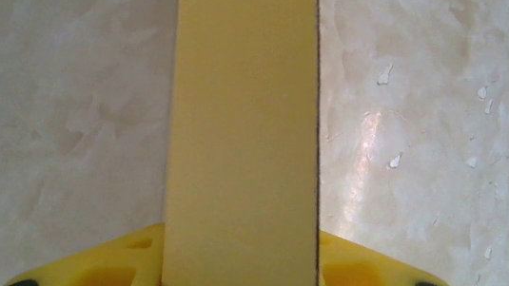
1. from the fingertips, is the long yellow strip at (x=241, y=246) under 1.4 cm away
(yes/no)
no
